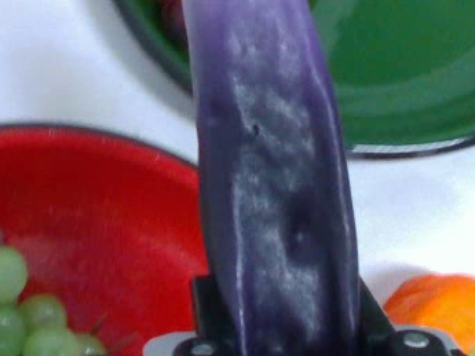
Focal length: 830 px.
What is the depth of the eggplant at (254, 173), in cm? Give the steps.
Real span ≈ 2.9 cm
Endpoints: (199, 180), (345, 162)
Span in the image = sqrt((345 - 199)^2 + (180 - 162)^2) = 147 px
Depth = focal length * real span / span in the image = 830 * 2.9 / 147 = 16.4 cm
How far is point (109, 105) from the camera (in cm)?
33.6
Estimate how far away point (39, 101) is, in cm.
33.7
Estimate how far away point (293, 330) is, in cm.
15.9
